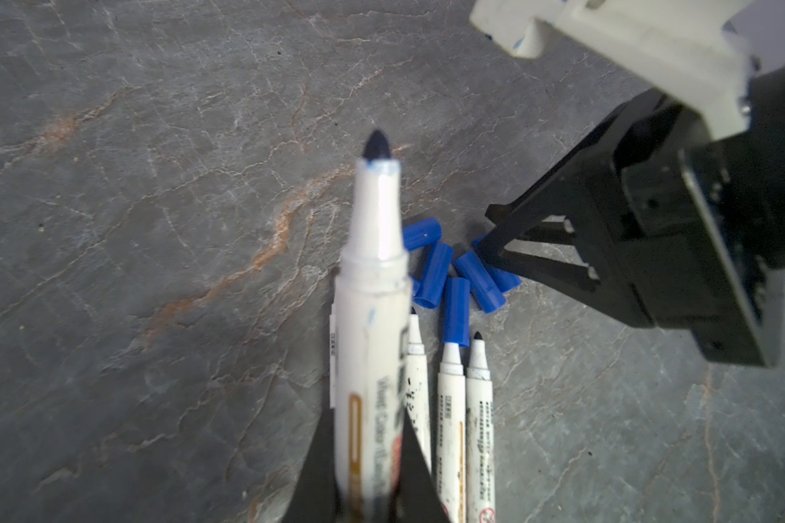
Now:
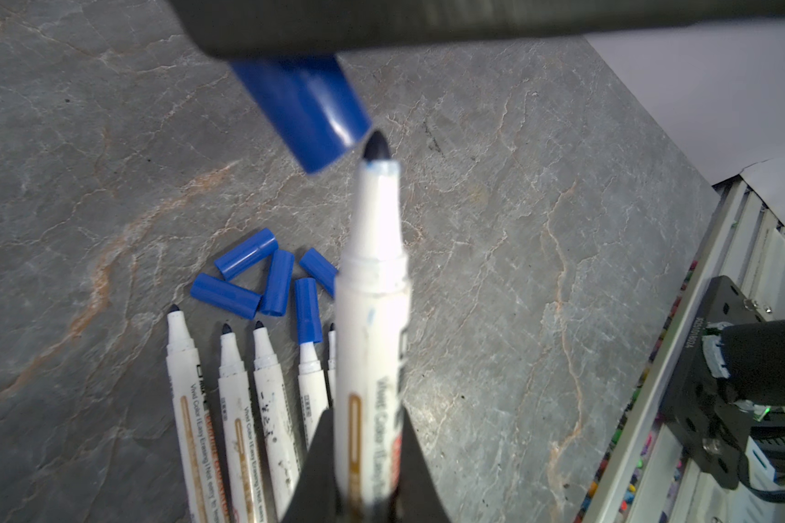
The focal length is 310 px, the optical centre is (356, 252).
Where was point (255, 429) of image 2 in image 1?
hidden
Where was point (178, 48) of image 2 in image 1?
[373, 24]
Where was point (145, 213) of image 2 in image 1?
[325, 173]
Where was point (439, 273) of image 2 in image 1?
[583, 314]
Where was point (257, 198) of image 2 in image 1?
[421, 185]
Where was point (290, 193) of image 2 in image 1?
[452, 189]
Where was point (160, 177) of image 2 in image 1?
[342, 142]
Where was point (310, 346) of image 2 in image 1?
[455, 347]
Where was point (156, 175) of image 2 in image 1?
[340, 140]
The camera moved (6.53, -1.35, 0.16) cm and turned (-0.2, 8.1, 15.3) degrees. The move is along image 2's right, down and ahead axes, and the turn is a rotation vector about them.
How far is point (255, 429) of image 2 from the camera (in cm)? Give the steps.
In image 1: hidden, so can't triangulate
Depth by eye ≈ 15.2 cm
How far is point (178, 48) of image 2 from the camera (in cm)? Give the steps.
In image 1: (373, 24)
Lens distortion: small, but non-square pixels can throw off triangulation
Depth by eye ≈ 21.4 cm
